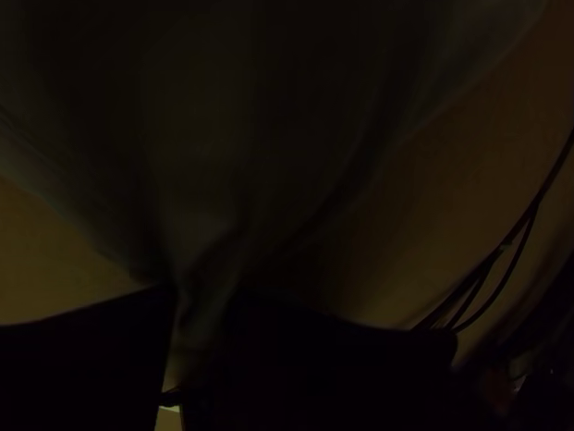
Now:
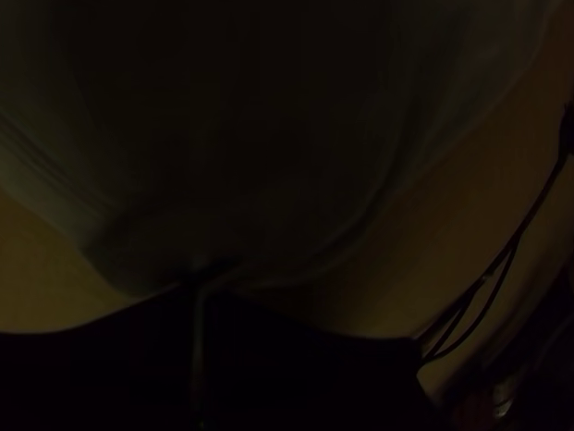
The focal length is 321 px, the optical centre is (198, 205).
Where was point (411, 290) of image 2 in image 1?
[426, 257]
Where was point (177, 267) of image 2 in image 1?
[155, 228]
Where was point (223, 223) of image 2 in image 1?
[203, 175]
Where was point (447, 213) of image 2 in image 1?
[463, 171]
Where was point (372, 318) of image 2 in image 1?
[385, 287]
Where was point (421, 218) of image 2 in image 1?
[434, 175]
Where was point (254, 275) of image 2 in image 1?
[246, 236]
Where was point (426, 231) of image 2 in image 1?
[441, 191]
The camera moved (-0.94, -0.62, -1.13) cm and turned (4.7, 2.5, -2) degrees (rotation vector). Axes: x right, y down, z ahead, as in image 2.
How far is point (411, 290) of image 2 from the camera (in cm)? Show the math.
In image 1: (426, 257)
Lens distortion: too large to triangulate
Depth ≈ 14.6 cm
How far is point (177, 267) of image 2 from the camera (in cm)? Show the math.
In image 1: (155, 228)
Lens distortion: small
Without the rotation = (155, 228) rotated by (-4.7, -2.5, 2) degrees = (139, 253)
Shift in x = 139 − 177 = -38 px
Pixels from centre = 139 − 198 = -59 px
Depth = (focal length × move right − pixels from centre × move ahead) ÷ shift = (321 × (-0.94) − (-59) × (-1.13)) ÷ (-38) = (-301.74 − 66.67) ÷ (-38) = -368.41 ÷ (-38) = 9.7 cm
